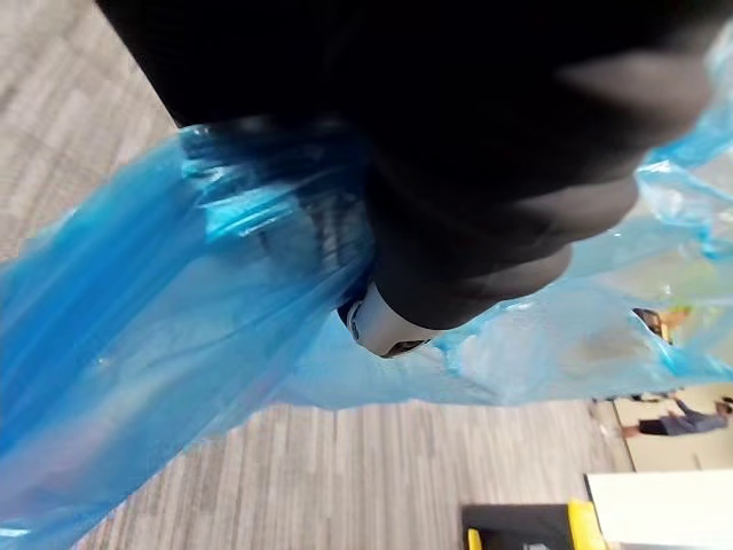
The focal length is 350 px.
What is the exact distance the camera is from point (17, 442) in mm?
105

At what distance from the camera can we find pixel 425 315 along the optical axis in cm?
9.7

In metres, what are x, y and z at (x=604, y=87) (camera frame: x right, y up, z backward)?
(0.033, 0.029, -0.049)

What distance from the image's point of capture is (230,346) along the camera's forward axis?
0.385 ft

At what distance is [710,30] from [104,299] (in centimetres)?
13.5

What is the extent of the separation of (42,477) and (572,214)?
17.9 centimetres

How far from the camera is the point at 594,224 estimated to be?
0.071 metres

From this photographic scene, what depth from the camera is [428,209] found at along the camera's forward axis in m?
0.071

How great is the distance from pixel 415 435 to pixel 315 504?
42.7cm

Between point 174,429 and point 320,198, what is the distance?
108 millimetres

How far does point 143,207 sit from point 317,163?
0.045 metres

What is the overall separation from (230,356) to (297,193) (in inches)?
2.46

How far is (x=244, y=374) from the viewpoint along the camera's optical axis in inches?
5.09

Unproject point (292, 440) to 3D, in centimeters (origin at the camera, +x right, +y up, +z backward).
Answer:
(-20.5, -38.4, -85.9)

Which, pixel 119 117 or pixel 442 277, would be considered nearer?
pixel 442 277

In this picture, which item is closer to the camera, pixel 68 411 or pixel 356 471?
pixel 68 411

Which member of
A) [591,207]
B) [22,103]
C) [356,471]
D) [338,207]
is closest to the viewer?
[591,207]

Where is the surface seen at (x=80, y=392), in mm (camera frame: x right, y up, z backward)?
(-92, -33, -107)

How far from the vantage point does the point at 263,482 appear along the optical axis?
79.0 centimetres

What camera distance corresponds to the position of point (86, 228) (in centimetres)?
8.8

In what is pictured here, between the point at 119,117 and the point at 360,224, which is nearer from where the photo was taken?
the point at 360,224

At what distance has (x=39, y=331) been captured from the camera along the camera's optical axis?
0.096m

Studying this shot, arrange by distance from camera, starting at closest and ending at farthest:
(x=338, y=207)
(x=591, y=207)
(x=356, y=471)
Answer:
(x=591, y=207) < (x=338, y=207) < (x=356, y=471)
